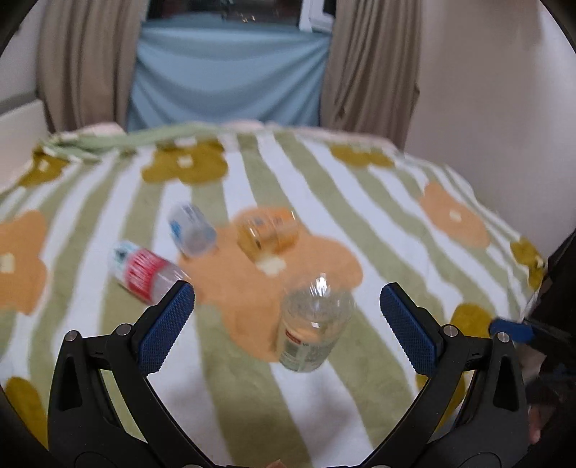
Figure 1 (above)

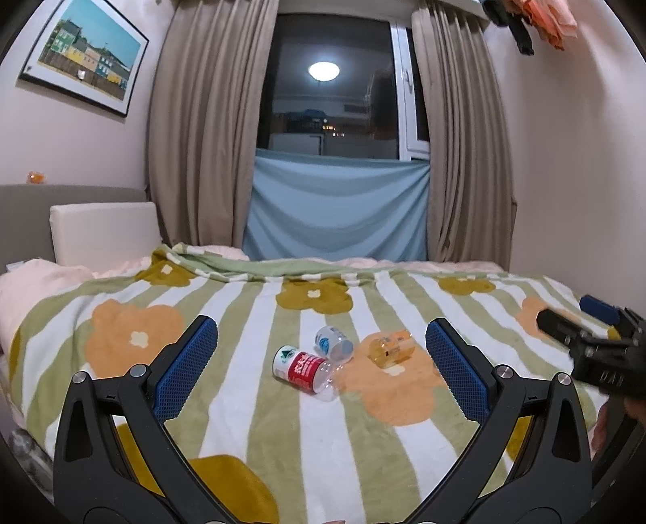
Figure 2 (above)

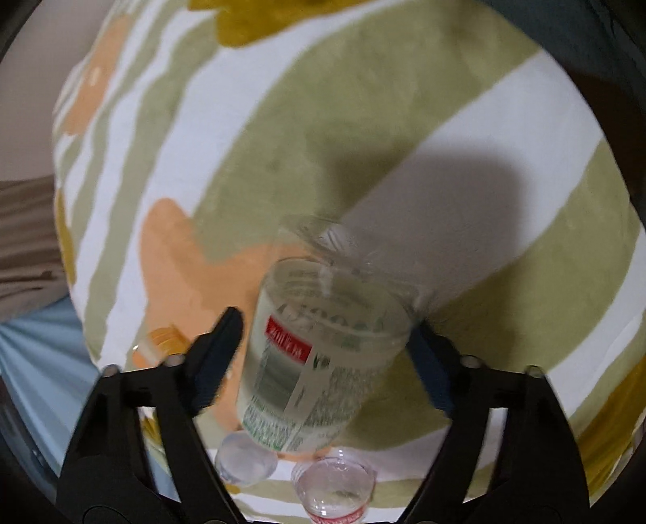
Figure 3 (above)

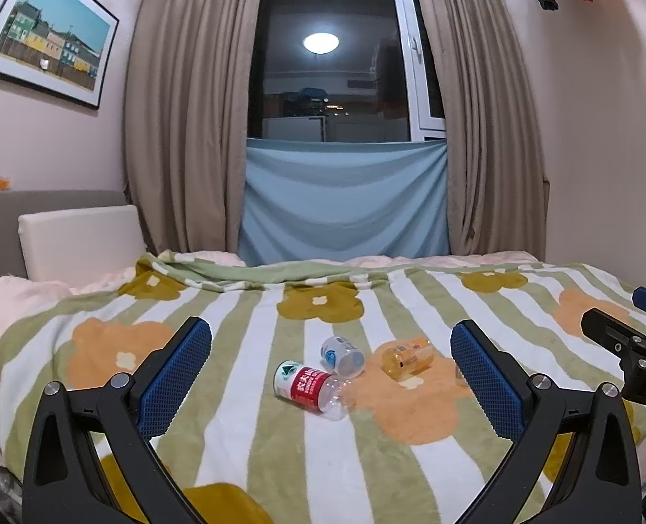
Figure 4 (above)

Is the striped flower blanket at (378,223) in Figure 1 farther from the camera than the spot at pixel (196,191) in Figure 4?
No
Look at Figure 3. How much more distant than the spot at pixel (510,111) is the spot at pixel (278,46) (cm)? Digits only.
2.4
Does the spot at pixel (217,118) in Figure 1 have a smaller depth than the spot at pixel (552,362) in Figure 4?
No
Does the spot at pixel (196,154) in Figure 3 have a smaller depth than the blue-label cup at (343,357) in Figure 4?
Yes
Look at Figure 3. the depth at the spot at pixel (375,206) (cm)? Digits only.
9.5
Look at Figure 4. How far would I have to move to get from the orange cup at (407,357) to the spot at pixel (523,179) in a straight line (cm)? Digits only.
134.5
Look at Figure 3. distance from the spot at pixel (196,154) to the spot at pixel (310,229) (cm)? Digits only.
8.4
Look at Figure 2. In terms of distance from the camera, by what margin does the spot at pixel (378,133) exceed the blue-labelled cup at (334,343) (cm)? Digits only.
95.9
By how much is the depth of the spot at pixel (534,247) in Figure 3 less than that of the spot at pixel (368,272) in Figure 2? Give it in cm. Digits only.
87.3
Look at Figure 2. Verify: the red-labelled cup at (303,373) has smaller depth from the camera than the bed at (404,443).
No
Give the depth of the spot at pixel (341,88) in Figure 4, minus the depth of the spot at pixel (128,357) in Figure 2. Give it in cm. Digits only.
102.3
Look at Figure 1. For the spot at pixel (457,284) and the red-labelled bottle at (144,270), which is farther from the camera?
spot at pixel (457,284)
